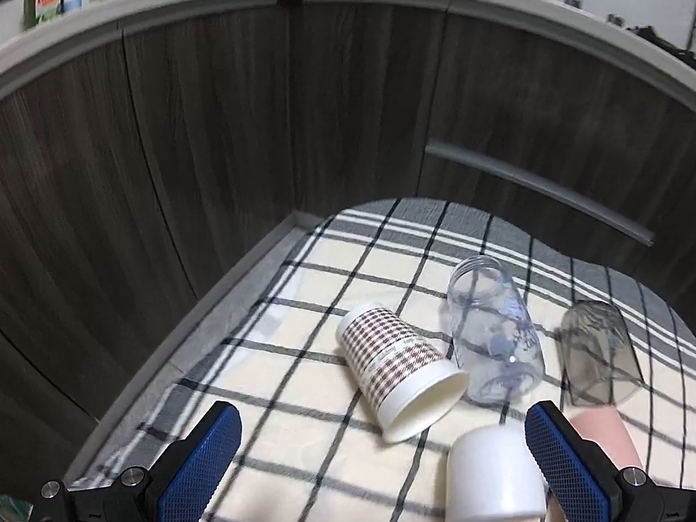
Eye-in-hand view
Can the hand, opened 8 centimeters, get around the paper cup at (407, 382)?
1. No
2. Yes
2.

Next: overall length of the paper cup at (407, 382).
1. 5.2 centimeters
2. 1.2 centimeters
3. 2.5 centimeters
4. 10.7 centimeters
4.

